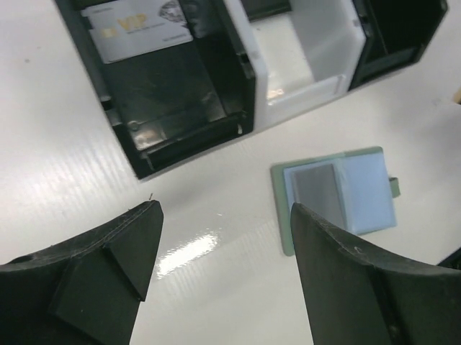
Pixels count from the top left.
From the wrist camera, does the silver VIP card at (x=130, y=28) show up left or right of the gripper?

left

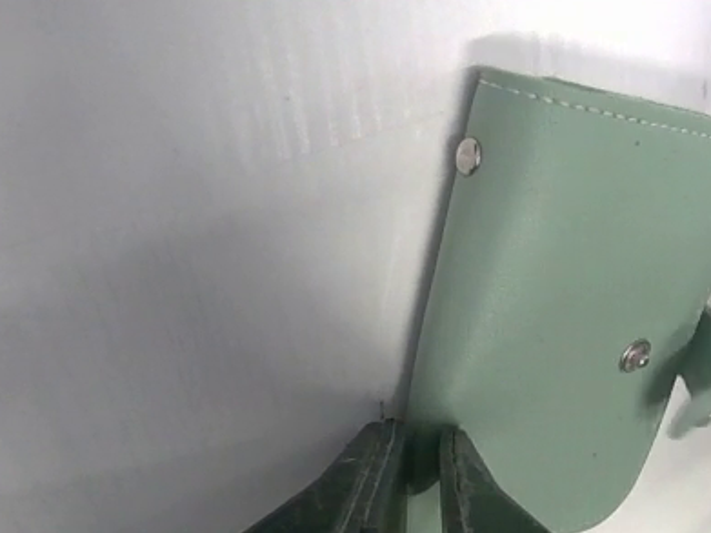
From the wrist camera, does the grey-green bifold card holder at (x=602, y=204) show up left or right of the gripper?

right

